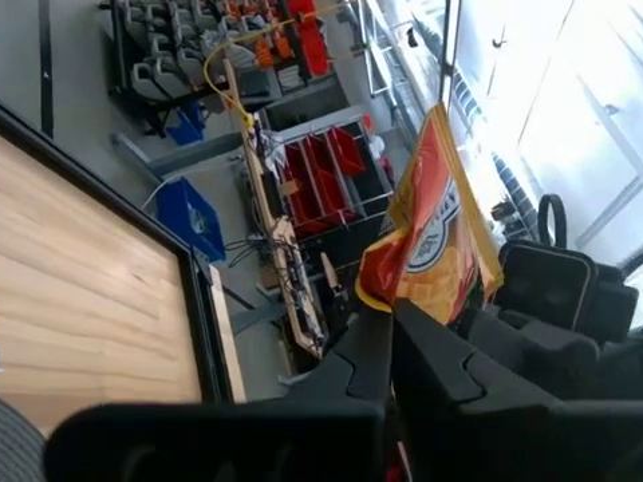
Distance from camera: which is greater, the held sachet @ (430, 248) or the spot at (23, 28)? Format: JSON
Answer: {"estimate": "spot at (23, 28)"}
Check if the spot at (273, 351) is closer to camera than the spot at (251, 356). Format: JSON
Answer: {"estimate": false}
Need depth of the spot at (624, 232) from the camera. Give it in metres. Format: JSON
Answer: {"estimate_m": 3.20}
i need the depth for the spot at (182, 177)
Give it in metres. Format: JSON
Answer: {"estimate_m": 3.04}
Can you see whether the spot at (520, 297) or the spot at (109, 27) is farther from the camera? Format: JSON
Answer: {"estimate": "spot at (109, 27)"}
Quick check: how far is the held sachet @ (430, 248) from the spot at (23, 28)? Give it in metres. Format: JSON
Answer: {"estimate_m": 2.71}
